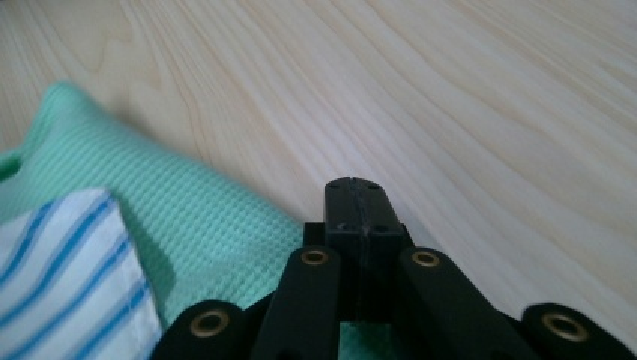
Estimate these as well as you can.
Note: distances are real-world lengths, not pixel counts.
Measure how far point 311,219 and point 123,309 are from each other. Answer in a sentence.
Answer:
The distance from point 311,219 to point 123,309 is 2.5 inches.
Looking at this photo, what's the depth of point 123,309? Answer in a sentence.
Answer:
From where the picture was taken, point 123,309 is about 3.5 inches away.
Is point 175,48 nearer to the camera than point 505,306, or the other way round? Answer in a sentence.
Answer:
Weighing point 505,306 against point 175,48 for camera distance, the nearer is point 505,306.
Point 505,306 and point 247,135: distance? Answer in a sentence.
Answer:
Point 505,306 and point 247,135 are 4.5 inches apart.
